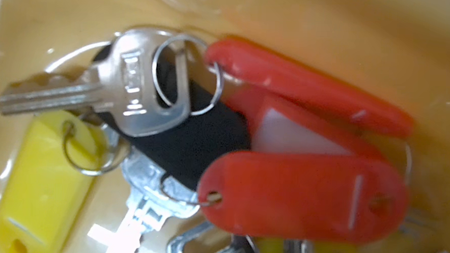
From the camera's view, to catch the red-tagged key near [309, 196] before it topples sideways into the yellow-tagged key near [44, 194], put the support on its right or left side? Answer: Left
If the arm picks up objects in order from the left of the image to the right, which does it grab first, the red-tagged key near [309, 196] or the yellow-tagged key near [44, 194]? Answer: The yellow-tagged key
